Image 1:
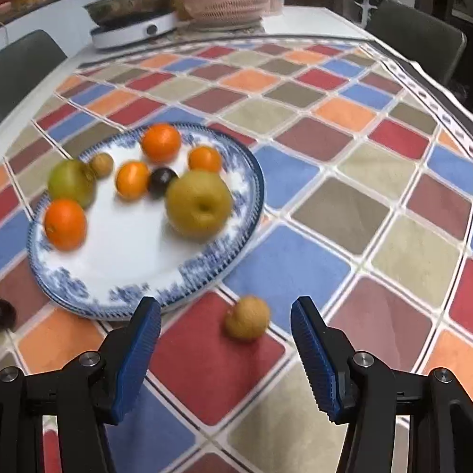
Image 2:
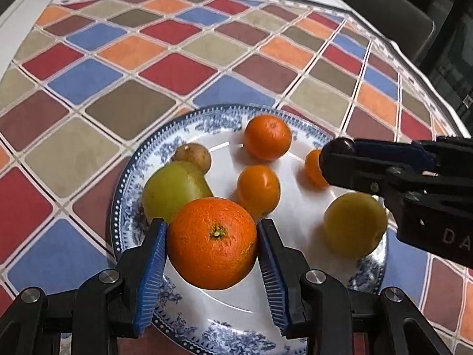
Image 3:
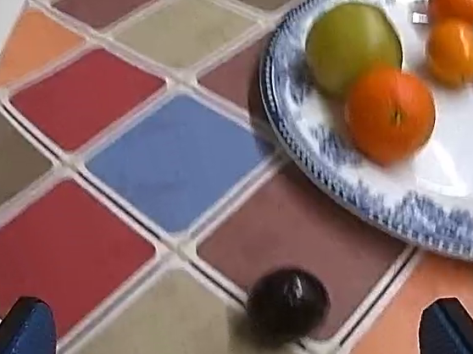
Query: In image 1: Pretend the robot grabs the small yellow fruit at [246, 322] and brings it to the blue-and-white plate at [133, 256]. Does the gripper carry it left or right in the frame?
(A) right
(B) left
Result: (B) left
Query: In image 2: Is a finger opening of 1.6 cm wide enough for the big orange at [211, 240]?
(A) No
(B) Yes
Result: (A) No
